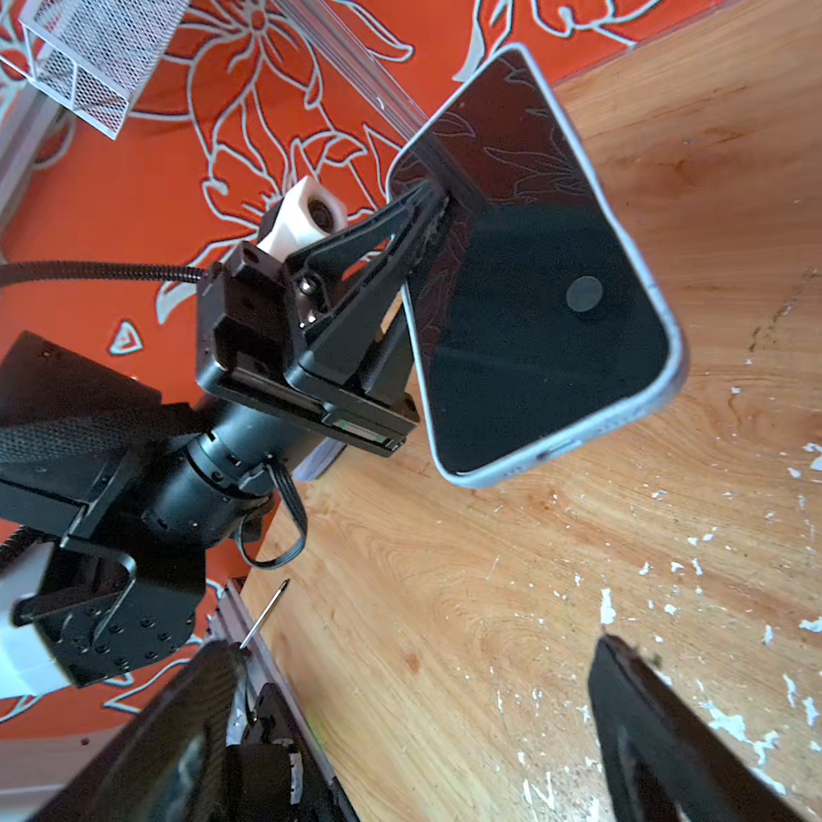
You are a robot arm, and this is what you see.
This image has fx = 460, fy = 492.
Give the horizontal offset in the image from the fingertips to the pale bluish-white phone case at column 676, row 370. Something like 6.0 centimeters to the right.
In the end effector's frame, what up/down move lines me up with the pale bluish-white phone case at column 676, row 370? The gripper should go 4.6 centimeters up.
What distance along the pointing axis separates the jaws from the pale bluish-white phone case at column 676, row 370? 3.2 centimeters forward.
